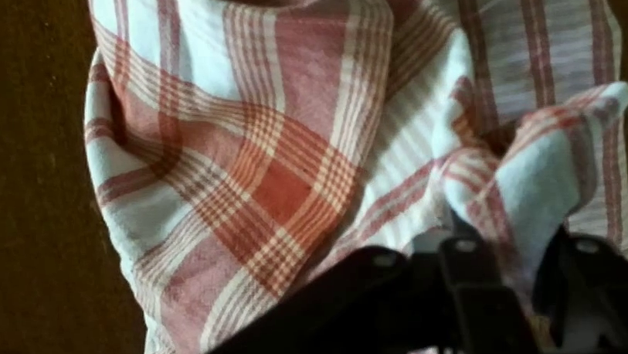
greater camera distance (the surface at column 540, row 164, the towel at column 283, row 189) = the towel at column 283, row 189
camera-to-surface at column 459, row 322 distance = 9.3 centimeters
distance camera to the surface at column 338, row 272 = 11.7 centimeters
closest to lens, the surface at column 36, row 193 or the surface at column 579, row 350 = the surface at column 579, row 350
